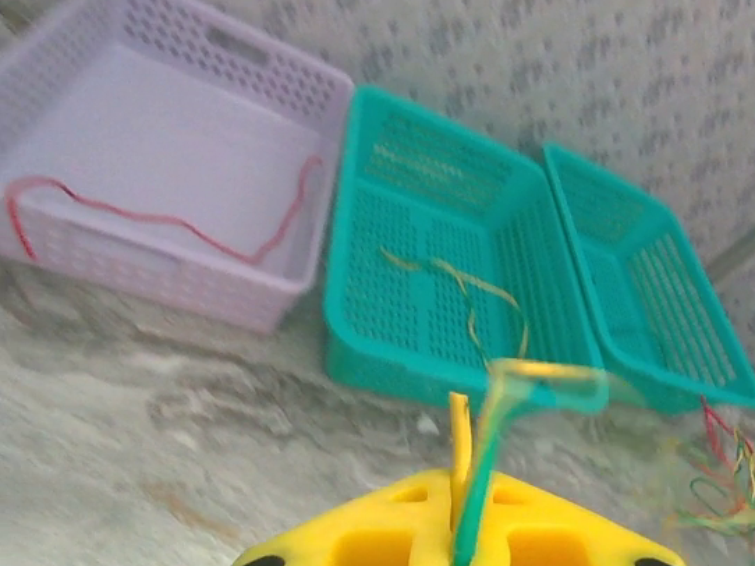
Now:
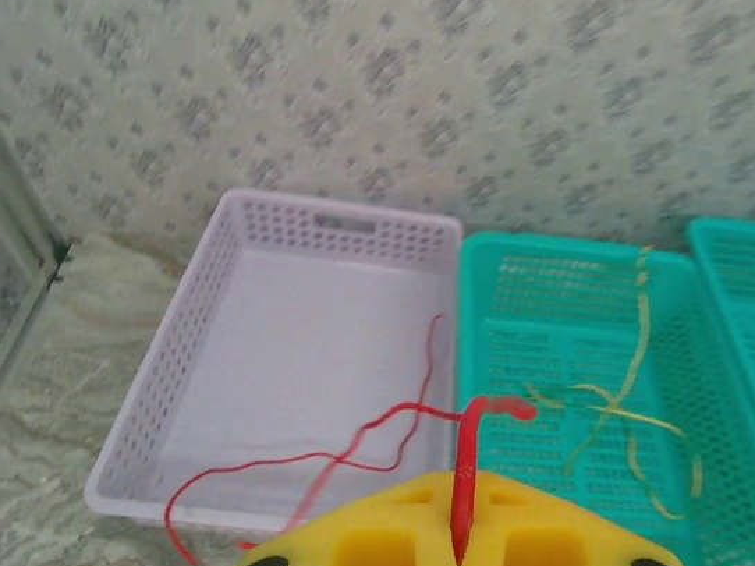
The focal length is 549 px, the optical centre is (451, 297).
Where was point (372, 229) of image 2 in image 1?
[264, 60]
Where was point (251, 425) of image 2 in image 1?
[100, 192]
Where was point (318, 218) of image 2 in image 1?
[209, 30]
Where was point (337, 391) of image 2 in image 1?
[201, 190]
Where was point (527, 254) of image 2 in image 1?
[410, 119]
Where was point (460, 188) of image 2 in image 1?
[358, 51]
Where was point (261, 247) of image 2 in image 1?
[134, 46]
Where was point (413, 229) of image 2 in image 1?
[305, 73]
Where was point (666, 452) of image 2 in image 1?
[497, 317]
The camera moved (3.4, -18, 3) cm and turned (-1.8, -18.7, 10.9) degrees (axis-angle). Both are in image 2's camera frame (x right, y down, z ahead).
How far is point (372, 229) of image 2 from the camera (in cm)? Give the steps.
In image 1: (264, 60)
Lens distortion: small
Without the rotation = (264, 60) rotated by (1.8, 18.7, -10.9) degrees = (408, 77)
Shift in y = 77 - 229 = -152 px
Pixels from centre = 77 - 297 = -220 px
Depth = (focal length · move down - pixels from centre · move ahead) / shift = (549 · (-18) - (-220) · 3) / (-152) = (-9882 - (-660)) / (-152) = -9222 / (-152) = 60.7 cm
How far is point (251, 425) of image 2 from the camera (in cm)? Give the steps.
In image 1: (100, 192)
Lens distortion: small
Without the rotation = (100, 192) rotated by (1.8, 18.7, -10.9) degrees = (301, 233)
Shift in y = 233 - 425 = -192 px
Pixels from centre = 233 - 297 = -64 px
Depth = (focal length · move down - pixels from centre · move ahead) / shift = (549 · (-18) - (-64) · 3) / (-192) = (-9882 - (-192)) / (-192) = -9690 / (-192) = 50.5 cm
